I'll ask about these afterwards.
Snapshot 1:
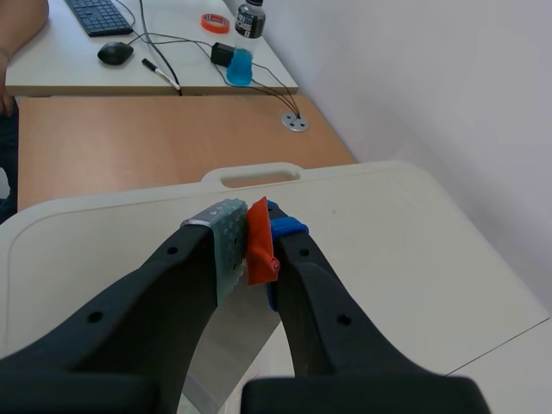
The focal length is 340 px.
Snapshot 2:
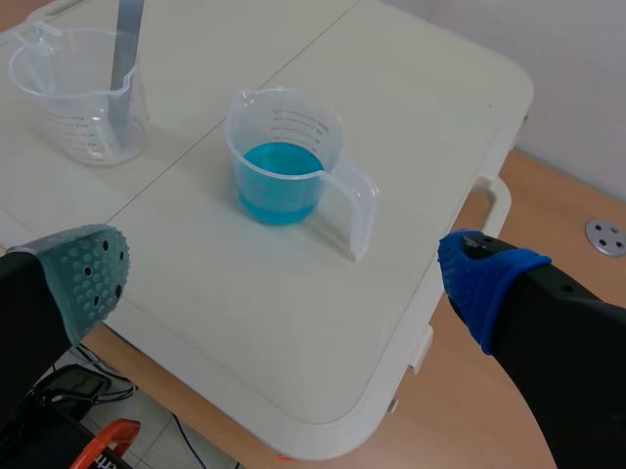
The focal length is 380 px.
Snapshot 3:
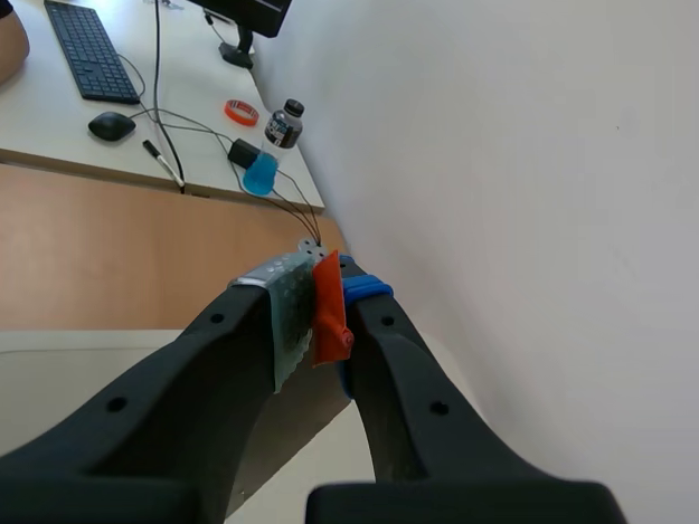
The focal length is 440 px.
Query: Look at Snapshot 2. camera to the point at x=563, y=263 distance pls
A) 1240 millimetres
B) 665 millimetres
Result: B
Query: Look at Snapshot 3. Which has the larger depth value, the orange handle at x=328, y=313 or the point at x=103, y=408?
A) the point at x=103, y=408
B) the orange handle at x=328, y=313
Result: B
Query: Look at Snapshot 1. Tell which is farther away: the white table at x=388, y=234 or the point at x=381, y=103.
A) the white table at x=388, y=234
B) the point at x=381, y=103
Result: B
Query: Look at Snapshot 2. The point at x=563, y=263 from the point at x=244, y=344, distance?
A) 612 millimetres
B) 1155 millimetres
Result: A
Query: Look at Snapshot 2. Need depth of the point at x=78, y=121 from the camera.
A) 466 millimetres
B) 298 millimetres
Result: B
